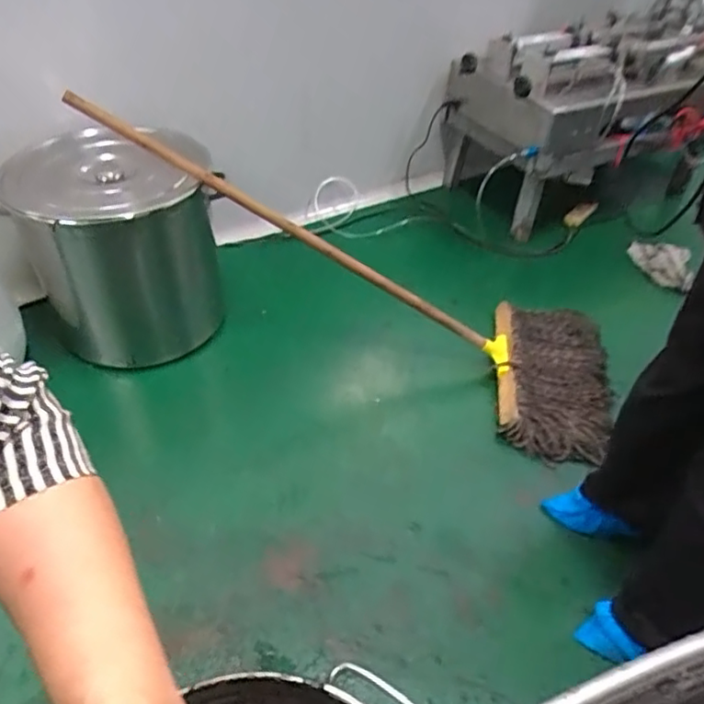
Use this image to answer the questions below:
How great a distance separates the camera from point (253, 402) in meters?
1.57

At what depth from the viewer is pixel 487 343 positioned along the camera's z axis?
5.091 ft

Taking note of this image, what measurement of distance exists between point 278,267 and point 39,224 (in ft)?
2.15

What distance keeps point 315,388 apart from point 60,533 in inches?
52.88

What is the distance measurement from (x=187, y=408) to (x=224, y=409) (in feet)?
0.29

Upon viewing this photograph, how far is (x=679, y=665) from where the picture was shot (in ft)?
0.51

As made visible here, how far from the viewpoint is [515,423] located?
54.47 inches

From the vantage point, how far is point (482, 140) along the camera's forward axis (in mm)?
1959

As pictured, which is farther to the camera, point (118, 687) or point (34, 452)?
point (34, 452)

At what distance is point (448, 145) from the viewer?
7.200ft

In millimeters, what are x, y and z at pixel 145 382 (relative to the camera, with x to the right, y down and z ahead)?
(-509, 76, 1497)

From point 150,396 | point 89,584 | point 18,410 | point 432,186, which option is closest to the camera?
point 89,584

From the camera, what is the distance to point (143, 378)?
59.40 inches

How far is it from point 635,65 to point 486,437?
92.3 cm

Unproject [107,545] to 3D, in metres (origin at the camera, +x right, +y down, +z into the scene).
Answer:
(-0.130, 0.103, 0.323)

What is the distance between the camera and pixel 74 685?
0.868ft

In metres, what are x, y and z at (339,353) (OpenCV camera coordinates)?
(-0.035, 0.004, 1.730)

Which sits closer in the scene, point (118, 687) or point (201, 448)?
point (118, 687)

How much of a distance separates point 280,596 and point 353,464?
14.68 inches

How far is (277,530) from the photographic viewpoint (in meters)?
1.26

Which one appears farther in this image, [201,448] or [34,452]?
[201,448]

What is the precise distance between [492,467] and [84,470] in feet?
3.71

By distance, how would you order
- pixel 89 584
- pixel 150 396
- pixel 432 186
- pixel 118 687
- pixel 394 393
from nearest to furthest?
pixel 118 687 → pixel 89 584 → pixel 150 396 → pixel 394 393 → pixel 432 186
